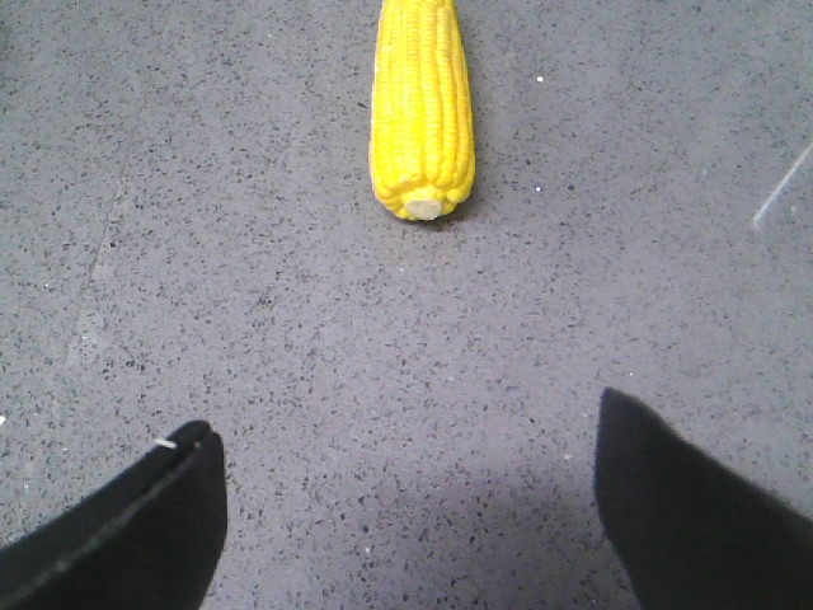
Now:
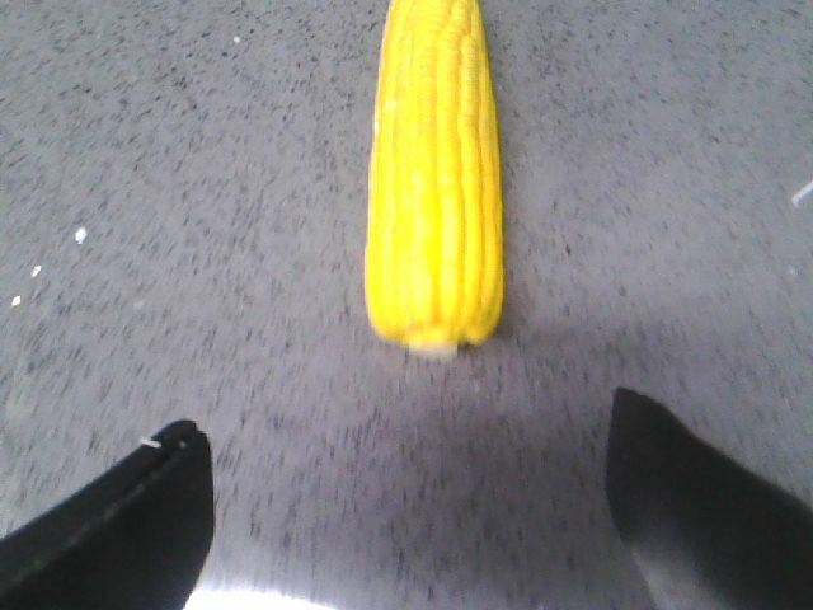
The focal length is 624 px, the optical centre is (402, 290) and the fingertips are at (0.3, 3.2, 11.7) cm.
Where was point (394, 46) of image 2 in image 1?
[388, 16]
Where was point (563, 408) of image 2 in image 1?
[528, 264]
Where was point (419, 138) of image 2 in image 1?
[407, 63]
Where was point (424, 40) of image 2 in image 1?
[410, 8]
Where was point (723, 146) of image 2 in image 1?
[645, 93]
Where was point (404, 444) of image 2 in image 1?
[403, 291]
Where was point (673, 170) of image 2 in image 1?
[607, 109]
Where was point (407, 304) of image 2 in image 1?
[401, 164]
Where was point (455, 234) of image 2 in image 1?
[436, 120]
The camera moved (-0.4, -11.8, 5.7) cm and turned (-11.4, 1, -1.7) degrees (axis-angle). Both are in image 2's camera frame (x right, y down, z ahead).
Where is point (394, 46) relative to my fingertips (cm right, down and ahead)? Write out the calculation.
In image 1: (388, 16)
Lens distortion: small
Corrected for the turn = (388, 16) rotated by (11.4, -1, 1.7) degrees = (386, -149)
Disparity in y = -149 − 46 = -195 px
Pixels from centre = -149 − 290 = -439 px
Depth = (focal length × move down − pixels from centre × move ahead) ÷ disparity = (624 × (-11.8) − (-439) × 5.7) ÷ (-195) = (-7363.2 − (-2502.3)) ÷ (-195) = -4860.9 ÷ (-195) = 24.9 cm
Right of the camera = (x − centre x) × depth ÷ focal length = (394 − 402) × 24.9 ÷ 624 = -0.3 cm
Down from the camera = (y − centre y) × depth ÷ focal length = (46 − 290) × 24.9 ÷ 624 = -9.7 cm
From the fingertips = (right, down, depth) − fingertips = (-0.3, -9.7, 24.9) − (0.3, 3.2, 11.7) = (-0.6, -12.9, 13.2) cm
Would closing now pinch that exact spot? no
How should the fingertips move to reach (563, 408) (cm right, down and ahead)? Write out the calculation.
In image 1: (528, 264)
Lens distortion: small
Corrected for the turn = (528, 264) rotated by (11.4, -1, 1.7) degrees = (523, 141)
Disparity in y = 141 − 408 = -267 px
Pixels from centre = 141 − 290 = -149 px
Depth = (focal length × move down − pixels from centre × move ahead) ÷ disparity = (624 × (-11.8) − (-149) × 5.7) ÷ (-267) = (-7363.2 − (-849.3)) ÷ (-267) = -6513.9 ÷ (-267) = 24.4 cm
Right of the camera = (x − centre x) × depth ÷ focal length = (563 − 402) × 24.4 ÷ 624 = 6.3 cm
Down from the camera = (y − centre y) × depth ÷ focal length = (408 − 290) × 24.4 ÷ 624 = 4.6 cm
From the fingertips = (right, down, depth) − fingertips = (6.3, 4.6, 24.4) − (0.3, 3.2, 11.7) = (6.0, 1.4, 12.7) cm
Would closing now pinch that exact spot? no
